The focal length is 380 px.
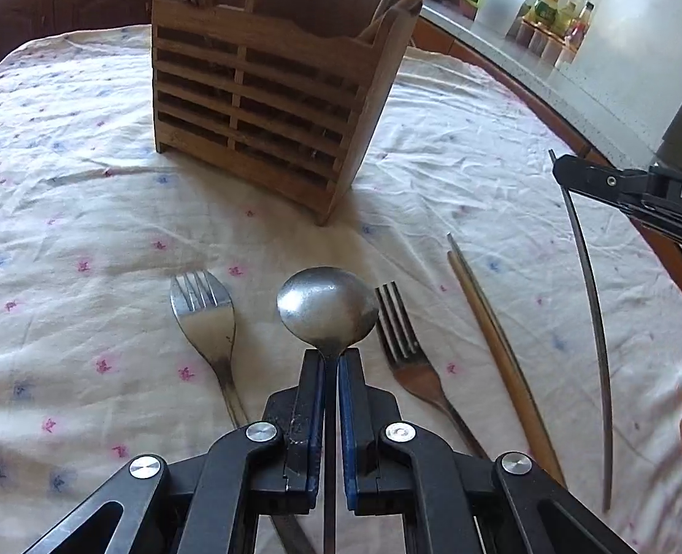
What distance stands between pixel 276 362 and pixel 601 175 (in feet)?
0.626

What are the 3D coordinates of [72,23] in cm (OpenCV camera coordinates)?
(-80.5, -76.1, 72.8)

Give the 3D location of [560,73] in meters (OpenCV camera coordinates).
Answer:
(0.605, -0.543, 0.792)

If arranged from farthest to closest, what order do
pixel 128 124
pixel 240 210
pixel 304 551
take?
pixel 128 124
pixel 240 210
pixel 304 551

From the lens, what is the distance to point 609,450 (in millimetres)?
180

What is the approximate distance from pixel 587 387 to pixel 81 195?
0.355 meters

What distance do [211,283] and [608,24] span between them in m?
1.080

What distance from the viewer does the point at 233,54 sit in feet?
0.576

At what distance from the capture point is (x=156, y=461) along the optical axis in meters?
0.066

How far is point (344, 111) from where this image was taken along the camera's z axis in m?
0.183

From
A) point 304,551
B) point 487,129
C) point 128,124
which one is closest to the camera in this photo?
point 304,551

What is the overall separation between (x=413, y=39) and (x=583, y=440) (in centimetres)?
105.9

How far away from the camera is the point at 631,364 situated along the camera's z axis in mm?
234

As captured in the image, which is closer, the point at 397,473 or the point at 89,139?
the point at 397,473

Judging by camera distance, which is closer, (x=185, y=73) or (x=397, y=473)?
(x=397, y=473)

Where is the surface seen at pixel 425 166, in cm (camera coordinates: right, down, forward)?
(7.5, -9.6, 31.8)

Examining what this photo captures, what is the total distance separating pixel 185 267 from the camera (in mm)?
188

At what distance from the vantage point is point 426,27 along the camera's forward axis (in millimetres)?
844

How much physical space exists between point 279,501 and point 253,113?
19.4cm

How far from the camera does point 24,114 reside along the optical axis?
23.1 cm

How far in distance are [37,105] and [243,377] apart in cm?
32.7

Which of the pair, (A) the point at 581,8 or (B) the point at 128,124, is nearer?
(B) the point at 128,124

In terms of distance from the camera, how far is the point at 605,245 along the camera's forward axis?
0.338 meters
